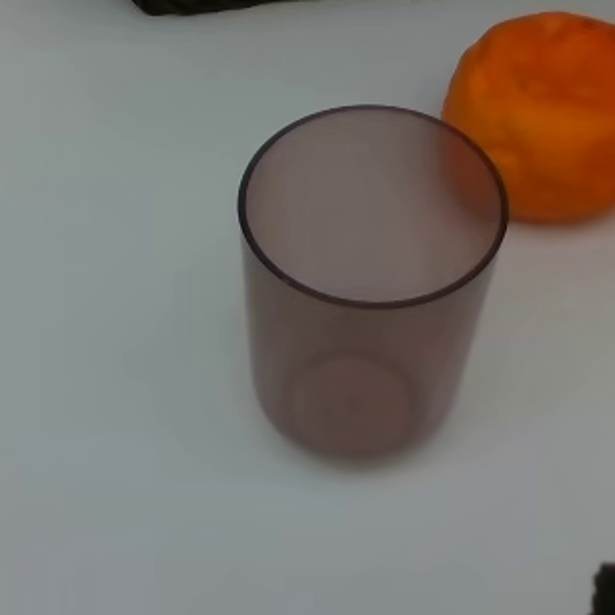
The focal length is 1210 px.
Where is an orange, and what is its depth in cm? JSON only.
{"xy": [557, 93], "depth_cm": 41.6}
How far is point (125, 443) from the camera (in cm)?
40.5
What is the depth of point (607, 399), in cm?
40.3
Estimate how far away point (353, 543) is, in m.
0.38
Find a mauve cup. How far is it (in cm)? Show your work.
Pixel: (375, 211)
Edges: (300, 443), (403, 110)
Span in the image = sqrt((403 - 300)^2 + (443 - 110)^2) = 349 px
Physical span ≈ 10.9 cm
Depth = focal length * physical span / span in the image = 1210 * 10.9 / 349 = 37.8 cm
